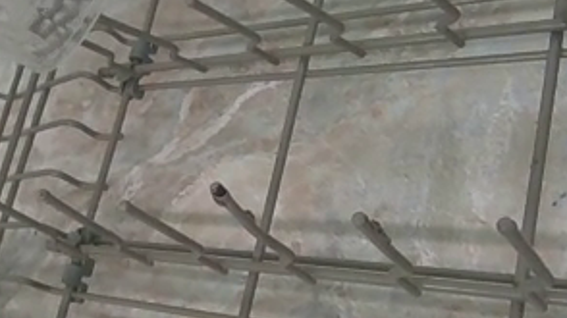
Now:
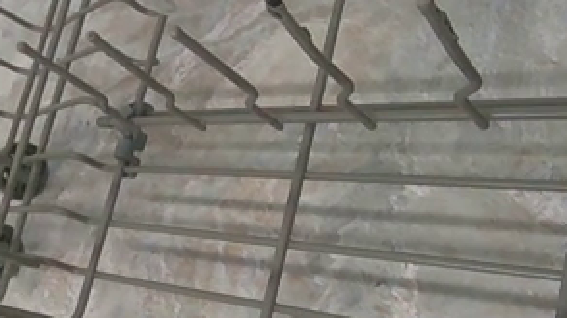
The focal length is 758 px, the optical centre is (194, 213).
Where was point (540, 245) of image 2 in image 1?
out of view
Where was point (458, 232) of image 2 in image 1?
out of view
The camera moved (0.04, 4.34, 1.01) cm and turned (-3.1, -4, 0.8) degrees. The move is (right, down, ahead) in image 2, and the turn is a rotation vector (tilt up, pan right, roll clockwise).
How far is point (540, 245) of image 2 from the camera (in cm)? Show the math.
Match in image 1: out of view, so can't triangulate
Depth ≈ 26.9 cm
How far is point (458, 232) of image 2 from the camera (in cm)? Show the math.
Match in image 1: out of view, so can't triangulate
Depth ≈ 29.1 cm
